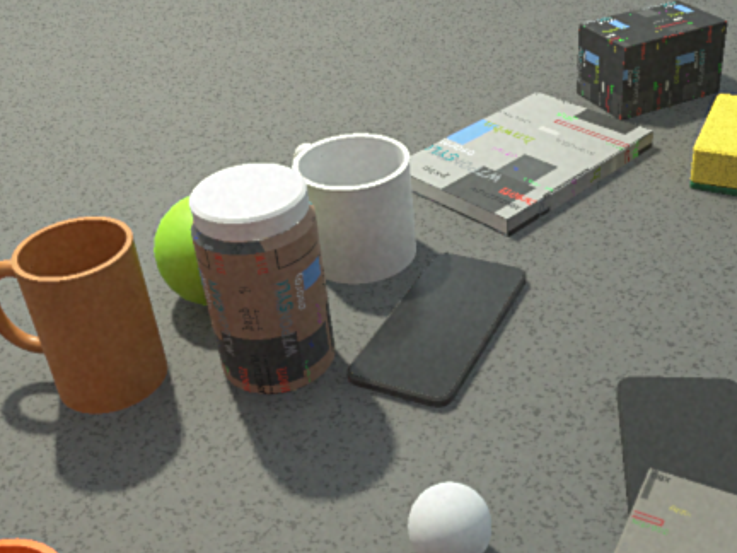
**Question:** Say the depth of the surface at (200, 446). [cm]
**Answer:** about 53.5 cm

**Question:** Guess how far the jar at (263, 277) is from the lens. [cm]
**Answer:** about 50.9 cm

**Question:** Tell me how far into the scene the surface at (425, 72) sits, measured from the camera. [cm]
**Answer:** about 94.3 cm

